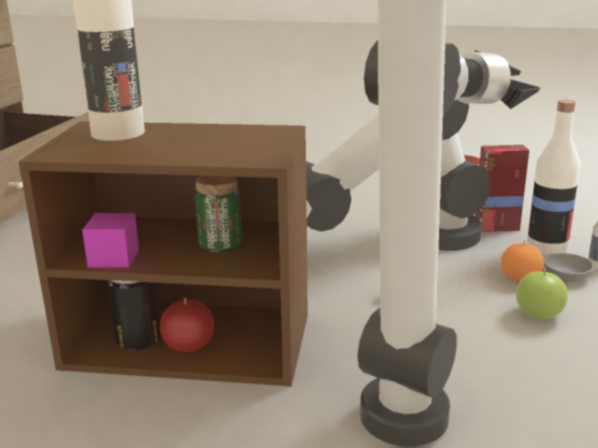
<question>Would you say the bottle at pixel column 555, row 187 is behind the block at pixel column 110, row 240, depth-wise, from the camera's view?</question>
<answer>yes</answer>
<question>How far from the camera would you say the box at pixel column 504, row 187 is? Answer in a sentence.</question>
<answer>The depth at the box at pixel column 504, row 187 is 1.45 m.</answer>
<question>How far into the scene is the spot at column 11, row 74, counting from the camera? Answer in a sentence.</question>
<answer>The depth at the spot at column 11, row 74 is 1.89 m.</answer>
